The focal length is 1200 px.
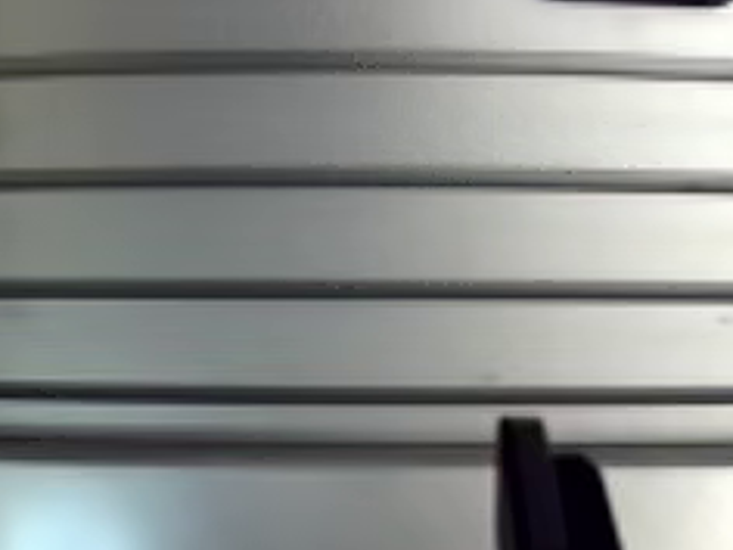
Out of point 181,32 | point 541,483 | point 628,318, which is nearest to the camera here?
point 541,483

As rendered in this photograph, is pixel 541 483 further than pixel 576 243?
No

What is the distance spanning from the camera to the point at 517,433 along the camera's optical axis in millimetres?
158

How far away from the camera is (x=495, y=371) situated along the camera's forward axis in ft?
1.74

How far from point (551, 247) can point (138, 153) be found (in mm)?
183

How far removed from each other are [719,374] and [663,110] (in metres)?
0.13

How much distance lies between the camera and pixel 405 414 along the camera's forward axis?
0.54 metres

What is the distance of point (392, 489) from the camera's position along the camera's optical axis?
0.54 m

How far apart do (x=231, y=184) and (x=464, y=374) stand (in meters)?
0.13

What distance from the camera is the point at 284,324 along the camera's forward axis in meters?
0.53

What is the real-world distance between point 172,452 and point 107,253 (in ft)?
0.32

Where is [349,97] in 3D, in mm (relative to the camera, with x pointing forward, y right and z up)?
(499, -7, 74)

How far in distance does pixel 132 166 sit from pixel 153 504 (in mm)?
156

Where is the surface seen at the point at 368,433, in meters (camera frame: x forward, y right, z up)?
(0.542, 0.001, -0.072)

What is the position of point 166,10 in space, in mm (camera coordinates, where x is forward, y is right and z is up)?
(489, -85, 111)

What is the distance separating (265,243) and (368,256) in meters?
0.04

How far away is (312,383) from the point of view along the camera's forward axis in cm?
53.5

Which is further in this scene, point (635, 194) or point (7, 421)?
point (7, 421)

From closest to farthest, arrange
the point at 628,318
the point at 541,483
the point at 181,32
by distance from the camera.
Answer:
the point at 541,483
the point at 181,32
the point at 628,318

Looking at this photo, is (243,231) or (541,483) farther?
(243,231)

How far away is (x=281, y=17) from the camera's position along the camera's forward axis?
19.26 inches

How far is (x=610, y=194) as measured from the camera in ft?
1.67

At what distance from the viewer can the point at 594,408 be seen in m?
0.54
